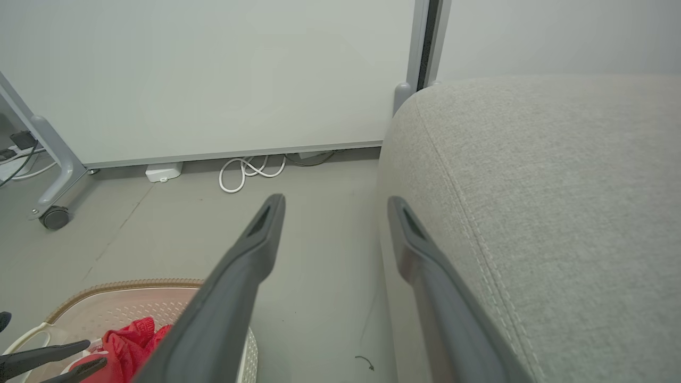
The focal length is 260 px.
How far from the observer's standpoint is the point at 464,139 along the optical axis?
255mm

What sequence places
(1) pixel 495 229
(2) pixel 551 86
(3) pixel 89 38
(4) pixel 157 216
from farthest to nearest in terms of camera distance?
(4) pixel 157 216, (3) pixel 89 38, (2) pixel 551 86, (1) pixel 495 229

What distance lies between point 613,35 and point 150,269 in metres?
1.188

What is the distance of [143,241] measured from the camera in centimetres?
62.0

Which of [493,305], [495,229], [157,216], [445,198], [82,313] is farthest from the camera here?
[157,216]

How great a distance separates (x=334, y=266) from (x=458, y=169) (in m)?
0.382

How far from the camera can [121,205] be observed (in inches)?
28.30

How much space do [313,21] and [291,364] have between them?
64.8cm

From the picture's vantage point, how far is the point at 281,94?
0.638 meters

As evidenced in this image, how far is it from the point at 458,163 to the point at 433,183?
29 mm

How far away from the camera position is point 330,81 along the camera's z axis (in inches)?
24.51

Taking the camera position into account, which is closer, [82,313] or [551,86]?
[551,86]

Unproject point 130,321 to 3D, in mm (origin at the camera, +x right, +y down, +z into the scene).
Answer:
(-337, 214, 404)

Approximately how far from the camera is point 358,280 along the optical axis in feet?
1.712

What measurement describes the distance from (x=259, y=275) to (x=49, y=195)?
0.937 meters

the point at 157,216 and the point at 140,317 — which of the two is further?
the point at 157,216

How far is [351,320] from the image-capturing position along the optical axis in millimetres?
465

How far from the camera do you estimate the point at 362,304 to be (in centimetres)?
48.6

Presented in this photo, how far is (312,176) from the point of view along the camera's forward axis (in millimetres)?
768

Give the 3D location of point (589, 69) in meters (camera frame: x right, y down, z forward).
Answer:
(0.630, -0.301, 0.615)

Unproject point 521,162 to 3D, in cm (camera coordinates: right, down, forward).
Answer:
(15.0, -2.2, 21.0)

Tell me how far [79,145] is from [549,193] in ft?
3.393

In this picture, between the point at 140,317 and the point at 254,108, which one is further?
the point at 254,108
